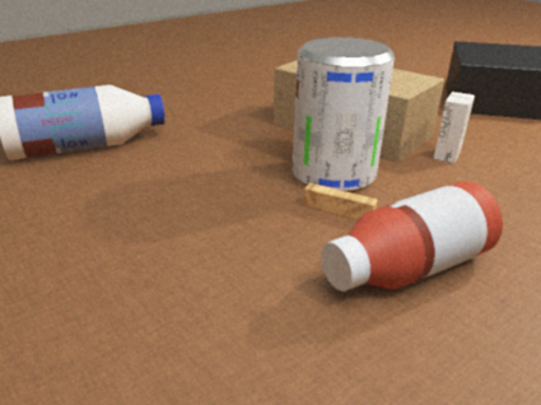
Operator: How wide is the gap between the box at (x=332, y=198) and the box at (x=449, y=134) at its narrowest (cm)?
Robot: 13.1 cm
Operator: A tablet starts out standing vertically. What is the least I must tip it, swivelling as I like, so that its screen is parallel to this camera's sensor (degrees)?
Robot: 30°
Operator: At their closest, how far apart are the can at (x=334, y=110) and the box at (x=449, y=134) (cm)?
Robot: 6.7 cm
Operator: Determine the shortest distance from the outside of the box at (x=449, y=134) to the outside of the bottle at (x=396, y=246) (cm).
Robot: 12.6 cm
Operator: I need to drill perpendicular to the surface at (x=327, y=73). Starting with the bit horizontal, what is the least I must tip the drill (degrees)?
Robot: 0°
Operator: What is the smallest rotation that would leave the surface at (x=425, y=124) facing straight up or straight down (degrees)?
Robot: 90°
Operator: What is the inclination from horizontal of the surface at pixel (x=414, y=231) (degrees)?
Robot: 37°
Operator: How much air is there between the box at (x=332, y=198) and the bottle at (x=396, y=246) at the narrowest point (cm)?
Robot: 3.2 cm
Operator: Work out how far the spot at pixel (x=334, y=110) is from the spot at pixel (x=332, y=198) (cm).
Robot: 6.6 cm
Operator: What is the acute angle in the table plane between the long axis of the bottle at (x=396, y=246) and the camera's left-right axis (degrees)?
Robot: 31°
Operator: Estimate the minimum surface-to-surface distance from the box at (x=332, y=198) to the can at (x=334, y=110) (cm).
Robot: 1.6 cm
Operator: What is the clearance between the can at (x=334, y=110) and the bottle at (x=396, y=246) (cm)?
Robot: 7.3 cm
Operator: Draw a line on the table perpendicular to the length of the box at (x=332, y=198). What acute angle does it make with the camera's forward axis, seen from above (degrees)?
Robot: 27°
